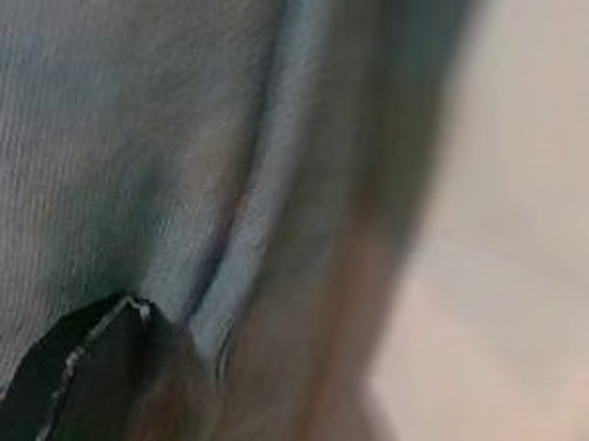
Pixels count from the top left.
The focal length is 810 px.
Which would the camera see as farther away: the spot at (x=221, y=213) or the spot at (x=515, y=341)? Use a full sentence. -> Of the spot at (x=221, y=213) and the spot at (x=515, y=341), the one farther from the camera is the spot at (x=515, y=341).
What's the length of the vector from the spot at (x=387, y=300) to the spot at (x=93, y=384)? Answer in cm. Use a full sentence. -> The actual distance between the spot at (x=387, y=300) and the spot at (x=93, y=384) is close to 5.6 cm.
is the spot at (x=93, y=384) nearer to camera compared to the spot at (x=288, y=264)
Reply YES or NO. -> YES
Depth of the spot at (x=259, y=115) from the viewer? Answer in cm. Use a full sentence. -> Looking through the camera, the spot at (x=259, y=115) is about 9.9 cm away.
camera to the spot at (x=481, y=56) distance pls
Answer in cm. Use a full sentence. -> The distance between the lens and the spot at (x=481, y=56) is 12.0 cm.
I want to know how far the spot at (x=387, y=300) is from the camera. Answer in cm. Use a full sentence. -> Relative to the camera, the spot at (x=387, y=300) sits at a depth of 13.0 cm.
